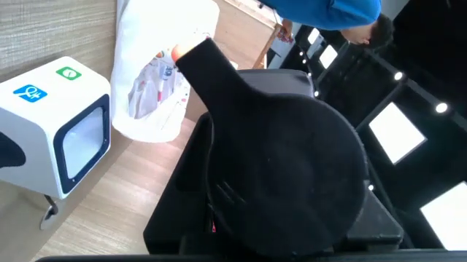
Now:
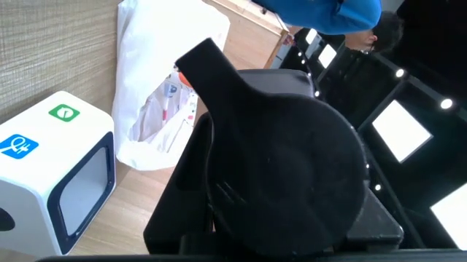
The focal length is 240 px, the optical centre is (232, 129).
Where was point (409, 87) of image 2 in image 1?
[407, 90]
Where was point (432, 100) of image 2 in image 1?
[428, 103]
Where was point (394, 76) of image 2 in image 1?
[392, 78]
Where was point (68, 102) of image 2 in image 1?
[72, 66]
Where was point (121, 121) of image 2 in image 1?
[117, 90]
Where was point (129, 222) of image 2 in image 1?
[122, 195]
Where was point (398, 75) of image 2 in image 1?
[396, 78]
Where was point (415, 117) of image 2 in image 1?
[411, 120]
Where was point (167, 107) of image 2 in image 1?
[162, 89]
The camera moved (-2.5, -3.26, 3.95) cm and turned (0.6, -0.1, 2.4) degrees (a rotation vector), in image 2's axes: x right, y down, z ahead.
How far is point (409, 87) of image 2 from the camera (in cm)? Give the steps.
Match in image 1: (407, 90)
Lens distortion: small
Without the rotation = (407, 90) rotated by (-0.6, 0.1, -2.4) degrees = (406, 85)
Disparity in x = 406 − 409 = -3 px, too small to triangulate
Estimated depth ≈ 304.1 cm
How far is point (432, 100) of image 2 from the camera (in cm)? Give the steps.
Match in image 1: (428, 103)
Lens distortion: small
Without the rotation = (428, 103) rotated by (-0.6, 0.1, -2.4) degrees = (427, 97)
Disparity in x = 427 − 432 = -5 px, too small to triangulate
Estimated depth ≈ 274.7 cm
